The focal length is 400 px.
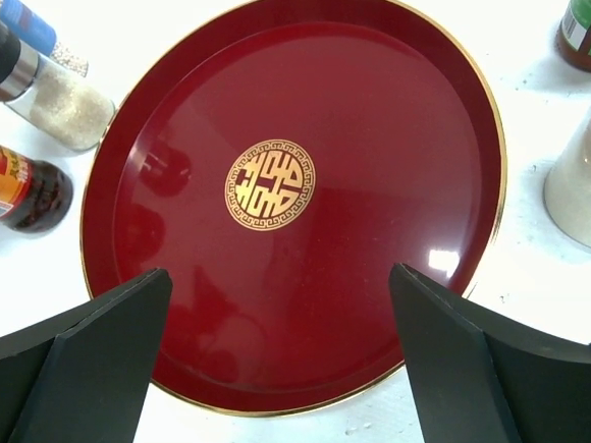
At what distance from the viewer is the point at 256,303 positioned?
26.5 cm

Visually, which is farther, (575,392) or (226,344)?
(226,344)

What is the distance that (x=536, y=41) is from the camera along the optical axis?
257mm

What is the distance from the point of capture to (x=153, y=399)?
273 millimetres

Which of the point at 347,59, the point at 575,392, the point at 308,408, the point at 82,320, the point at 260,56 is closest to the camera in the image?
the point at 575,392

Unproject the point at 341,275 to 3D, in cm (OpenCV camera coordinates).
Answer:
(2.9, 3.4, 25.1)

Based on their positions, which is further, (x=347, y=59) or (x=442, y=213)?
(x=347, y=59)

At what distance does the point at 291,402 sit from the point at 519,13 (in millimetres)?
287

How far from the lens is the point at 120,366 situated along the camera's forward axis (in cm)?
10.6

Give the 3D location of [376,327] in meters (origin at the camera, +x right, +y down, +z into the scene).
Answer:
(0.047, 0.062, 0.234)

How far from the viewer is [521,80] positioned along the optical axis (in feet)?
0.829

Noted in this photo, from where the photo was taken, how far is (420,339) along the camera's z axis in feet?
0.372

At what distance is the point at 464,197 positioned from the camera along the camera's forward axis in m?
0.239

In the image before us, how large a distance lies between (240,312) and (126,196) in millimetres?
147

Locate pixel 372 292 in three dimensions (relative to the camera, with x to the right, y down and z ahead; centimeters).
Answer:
(4.6, 4.3, 24.1)

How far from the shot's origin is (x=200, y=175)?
311mm

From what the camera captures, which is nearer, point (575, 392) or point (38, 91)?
point (575, 392)

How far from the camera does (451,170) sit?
0.246m

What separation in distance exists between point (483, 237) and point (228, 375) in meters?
0.175

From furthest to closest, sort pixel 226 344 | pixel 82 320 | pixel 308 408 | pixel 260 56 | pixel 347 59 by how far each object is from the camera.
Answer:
1. pixel 260 56
2. pixel 347 59
3. pixel 226 344
4. pixel 308 408
5. pixel 82 320

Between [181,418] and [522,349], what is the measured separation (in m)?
0.249

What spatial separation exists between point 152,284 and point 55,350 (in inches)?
2.05

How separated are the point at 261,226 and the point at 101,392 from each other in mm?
190
